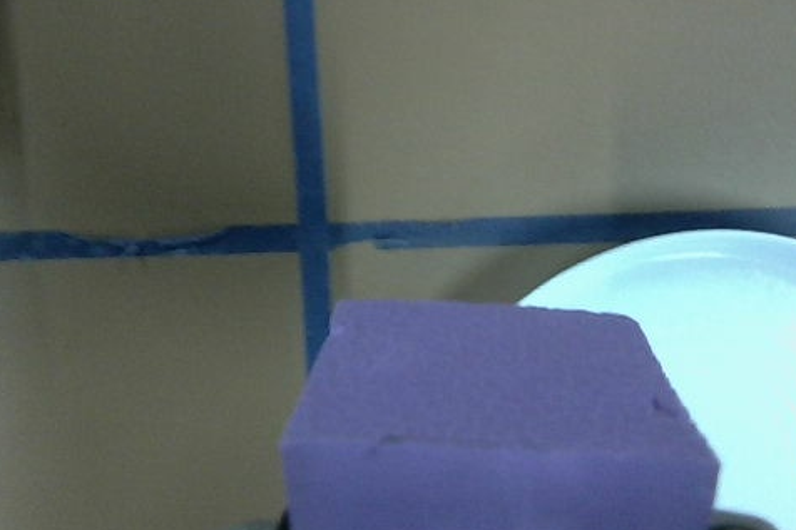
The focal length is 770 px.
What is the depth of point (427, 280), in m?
0.270
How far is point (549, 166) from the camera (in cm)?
26.4
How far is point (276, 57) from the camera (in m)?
0.259
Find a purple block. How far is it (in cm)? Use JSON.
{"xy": [499, 433], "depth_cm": 11.4}
